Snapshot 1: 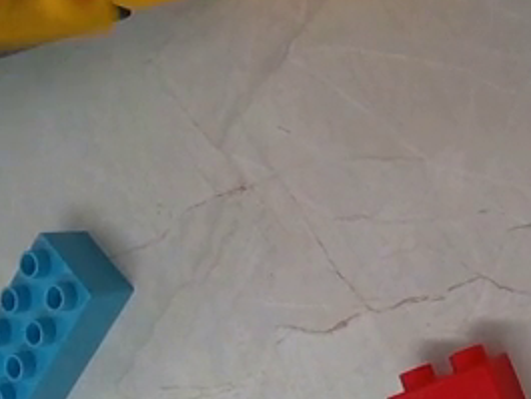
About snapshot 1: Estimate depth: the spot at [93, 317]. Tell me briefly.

Roughly 27.4 cm from the viewpoint.

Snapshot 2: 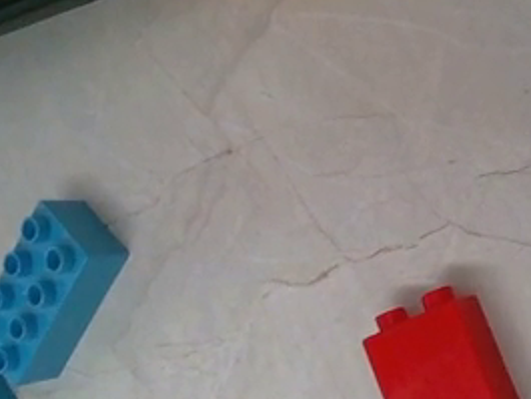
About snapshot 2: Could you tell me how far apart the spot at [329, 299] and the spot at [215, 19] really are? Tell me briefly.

Straight line: 10.2 cm.

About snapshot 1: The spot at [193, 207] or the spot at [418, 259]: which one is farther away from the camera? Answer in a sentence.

I'd go with the spot at [193, 207].

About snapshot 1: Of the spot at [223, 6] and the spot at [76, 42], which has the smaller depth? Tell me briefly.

The spot at [223, 6], by the look of it.

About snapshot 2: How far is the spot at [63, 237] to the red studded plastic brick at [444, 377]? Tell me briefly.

14.7 cm

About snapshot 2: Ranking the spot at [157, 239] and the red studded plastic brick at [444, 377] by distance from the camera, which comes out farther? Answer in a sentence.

The farther one is the spot at [157, 239].

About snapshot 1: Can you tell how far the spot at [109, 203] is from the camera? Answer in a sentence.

Its depth is about 28.7 cm.

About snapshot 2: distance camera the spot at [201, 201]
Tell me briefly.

Somewhere near 27.4 cm.

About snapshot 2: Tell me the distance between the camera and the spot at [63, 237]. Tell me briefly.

Approximately 28.7 cm.

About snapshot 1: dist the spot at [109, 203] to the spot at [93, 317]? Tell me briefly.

Just about 4.0 cm.

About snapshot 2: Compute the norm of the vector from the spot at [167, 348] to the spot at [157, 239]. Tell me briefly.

roughly 3.8 cm

